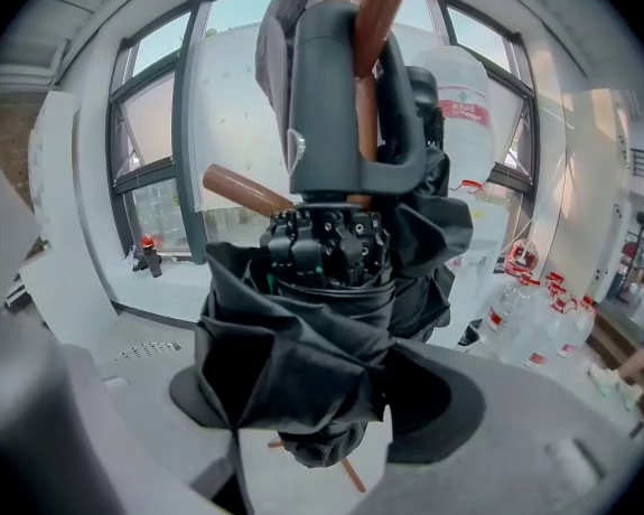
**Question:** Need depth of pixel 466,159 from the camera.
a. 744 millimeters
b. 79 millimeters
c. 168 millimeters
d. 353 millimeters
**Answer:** d

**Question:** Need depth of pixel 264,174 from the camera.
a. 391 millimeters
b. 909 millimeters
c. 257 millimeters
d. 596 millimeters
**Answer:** b

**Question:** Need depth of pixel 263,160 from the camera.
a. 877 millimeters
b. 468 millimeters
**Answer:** a

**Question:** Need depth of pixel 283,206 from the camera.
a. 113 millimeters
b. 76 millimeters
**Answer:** a

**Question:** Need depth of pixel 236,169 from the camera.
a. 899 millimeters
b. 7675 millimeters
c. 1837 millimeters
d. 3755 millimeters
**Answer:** a

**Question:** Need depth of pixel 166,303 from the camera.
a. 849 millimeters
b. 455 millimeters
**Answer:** a

